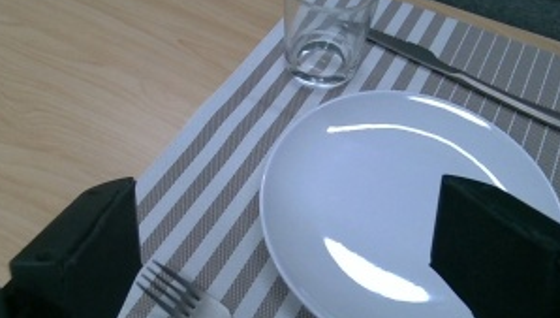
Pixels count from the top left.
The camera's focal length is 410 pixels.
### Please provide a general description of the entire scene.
A place setting is arranged on a light wooden table, with a white plate resting on a grey and white striped placemat. A clear glass, a knife and a fork are positioned around the plate. Two dark gripper fingers extend into view from the left and right sides.

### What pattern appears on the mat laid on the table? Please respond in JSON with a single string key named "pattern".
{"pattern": "stripes"}

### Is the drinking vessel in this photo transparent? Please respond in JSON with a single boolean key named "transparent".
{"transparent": true}

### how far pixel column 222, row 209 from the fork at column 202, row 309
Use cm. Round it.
Approximately 7cm.

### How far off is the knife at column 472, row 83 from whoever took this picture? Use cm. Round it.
About 36cm.

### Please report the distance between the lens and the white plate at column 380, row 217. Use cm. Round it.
The depth is 29cm.

